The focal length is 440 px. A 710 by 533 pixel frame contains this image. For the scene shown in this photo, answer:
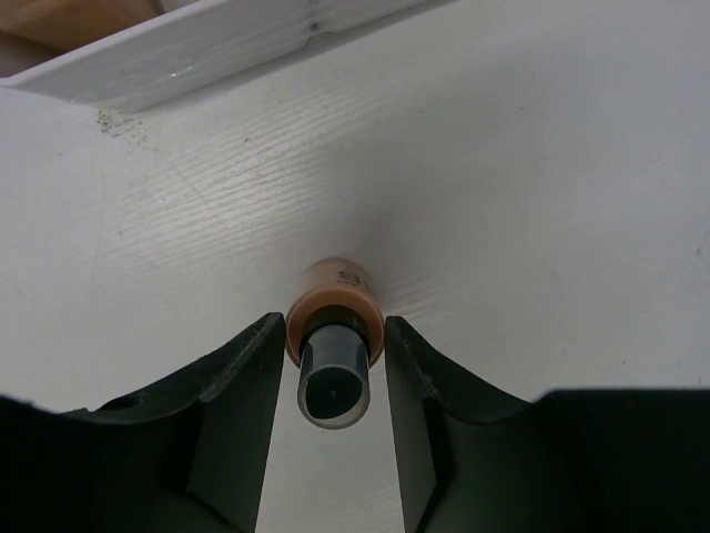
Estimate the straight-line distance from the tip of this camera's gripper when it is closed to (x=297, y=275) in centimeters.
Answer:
5.6

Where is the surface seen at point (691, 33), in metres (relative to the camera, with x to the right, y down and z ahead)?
(0.145, -0.102, 0.183)

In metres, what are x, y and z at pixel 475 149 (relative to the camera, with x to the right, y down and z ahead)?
(0.055, -0.054, 0.190)

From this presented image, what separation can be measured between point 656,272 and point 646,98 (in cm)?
8.0

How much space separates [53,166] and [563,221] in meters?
0.227

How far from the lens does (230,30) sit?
0.131m

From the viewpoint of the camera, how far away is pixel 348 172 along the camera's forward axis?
0.624 ft

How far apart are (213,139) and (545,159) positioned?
0.146m

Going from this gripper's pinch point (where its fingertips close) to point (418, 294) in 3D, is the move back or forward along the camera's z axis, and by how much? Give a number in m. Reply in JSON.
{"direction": "forward", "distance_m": 0.054}

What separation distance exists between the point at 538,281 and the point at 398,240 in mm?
70

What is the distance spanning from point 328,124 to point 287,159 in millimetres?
23

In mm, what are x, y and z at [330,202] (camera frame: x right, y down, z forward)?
(-9, -31, 193)

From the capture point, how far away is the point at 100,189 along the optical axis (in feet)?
0.615

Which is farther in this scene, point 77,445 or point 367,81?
point 367,81

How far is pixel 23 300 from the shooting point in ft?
0.646

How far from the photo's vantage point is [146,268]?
7.71 inches

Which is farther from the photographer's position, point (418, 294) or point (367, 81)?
point (418, 294)

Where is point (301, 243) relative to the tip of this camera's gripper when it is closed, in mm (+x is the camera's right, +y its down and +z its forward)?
(-17, -30, 47)

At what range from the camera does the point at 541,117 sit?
0.617 ft

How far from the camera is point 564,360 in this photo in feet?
0.704

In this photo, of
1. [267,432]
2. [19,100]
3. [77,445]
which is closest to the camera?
[77,445]

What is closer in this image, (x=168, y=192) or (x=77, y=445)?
(x=77, y=445)

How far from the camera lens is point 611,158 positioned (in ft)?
0.633

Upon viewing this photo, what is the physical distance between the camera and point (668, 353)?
0.216m

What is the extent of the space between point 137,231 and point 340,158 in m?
0.096

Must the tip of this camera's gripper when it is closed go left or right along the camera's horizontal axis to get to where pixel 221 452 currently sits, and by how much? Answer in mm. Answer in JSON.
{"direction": "left", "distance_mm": 19}

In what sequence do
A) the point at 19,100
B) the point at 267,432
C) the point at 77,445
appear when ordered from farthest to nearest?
the point at 19,100, the point at 267,432, the point at 77,445
